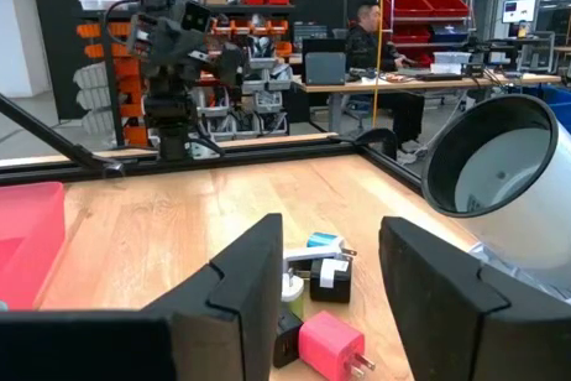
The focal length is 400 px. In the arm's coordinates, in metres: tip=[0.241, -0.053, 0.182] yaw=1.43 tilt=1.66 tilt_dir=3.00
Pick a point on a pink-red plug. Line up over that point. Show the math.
Pink-red plug: at (331, 345)
Spot straight below the gripper: below the picture
Offset right in the picture ≈ 0.015 m
Offset up in the picture ≈ 0.135 m
Picture right, in the arm's axes = (cos(yaw), sin(yaw)) = (cos(1.43), sin(1.43)) = (0.140, 0.990)
Picture up, in the arm's axes = (-sin(yaw), cos(yaw)) = (-0.990, 0.140)
Move = offset right × picture right + offset up × picture up = 0.015 × (0.140, 0.990) + 0.135 × (-0.990, 0.140) = (-0.132, 0.034) m
Target = tip + move = (0.241, -0.053) + (-0.132, 0.034) = (0.109, -0.019) m
Distance to move = √((-0.132)² + 0.034²) = 0.136 m
Lined up already (within 0.02 m)? 0.136 ≥ 0.02, so no
